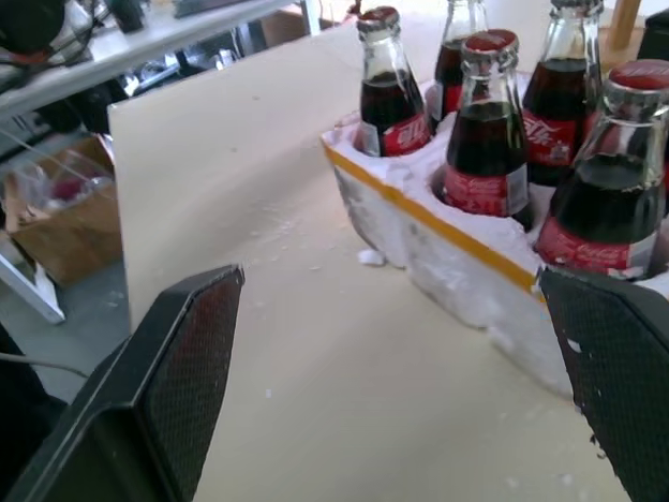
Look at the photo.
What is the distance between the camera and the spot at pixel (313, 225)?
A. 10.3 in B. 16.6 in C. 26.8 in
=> B.
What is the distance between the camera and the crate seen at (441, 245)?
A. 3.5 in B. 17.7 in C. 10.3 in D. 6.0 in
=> C.
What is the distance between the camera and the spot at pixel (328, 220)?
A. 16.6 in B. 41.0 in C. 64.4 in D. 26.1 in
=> A.
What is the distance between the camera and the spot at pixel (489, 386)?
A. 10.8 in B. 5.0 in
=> A.
